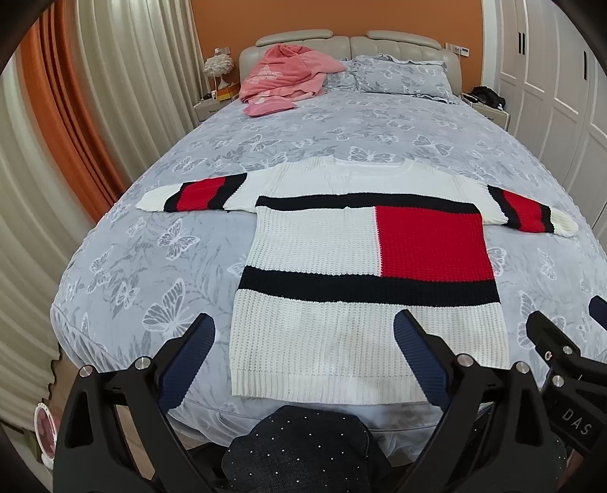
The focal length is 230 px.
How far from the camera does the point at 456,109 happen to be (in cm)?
101.1

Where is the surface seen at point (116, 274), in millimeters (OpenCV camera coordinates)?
(-429, 64, 410)

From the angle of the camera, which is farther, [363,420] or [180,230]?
[180,230]

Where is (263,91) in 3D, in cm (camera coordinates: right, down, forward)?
(-24.7, -97.5, 122.4)

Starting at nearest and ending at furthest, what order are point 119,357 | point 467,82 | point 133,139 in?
1. point 119,357
2. point 133,139
3. point 467,82

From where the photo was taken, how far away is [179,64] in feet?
4.584

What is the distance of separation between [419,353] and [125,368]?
1.413 ft

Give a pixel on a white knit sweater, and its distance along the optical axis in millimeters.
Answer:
(323, 247), 391 millimeters

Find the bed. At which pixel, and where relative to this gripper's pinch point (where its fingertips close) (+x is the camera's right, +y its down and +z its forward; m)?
(152, 266), offset (-0.315, 0.006, 0.285)

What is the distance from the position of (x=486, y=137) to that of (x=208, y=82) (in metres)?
2.453

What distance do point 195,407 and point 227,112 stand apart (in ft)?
4.650

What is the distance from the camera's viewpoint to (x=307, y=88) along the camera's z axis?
118.2 cm

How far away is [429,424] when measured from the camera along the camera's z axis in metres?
0.195

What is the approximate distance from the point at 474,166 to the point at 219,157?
32.51 inches

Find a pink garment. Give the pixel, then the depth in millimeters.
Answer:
(281, 76), 1211 millimeters

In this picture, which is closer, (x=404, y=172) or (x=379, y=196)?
(x=379, y=196)

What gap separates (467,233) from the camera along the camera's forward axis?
365mm

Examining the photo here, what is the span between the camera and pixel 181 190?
0.578 metres

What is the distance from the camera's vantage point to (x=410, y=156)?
0.595 m

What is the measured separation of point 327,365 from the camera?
267 millimetres
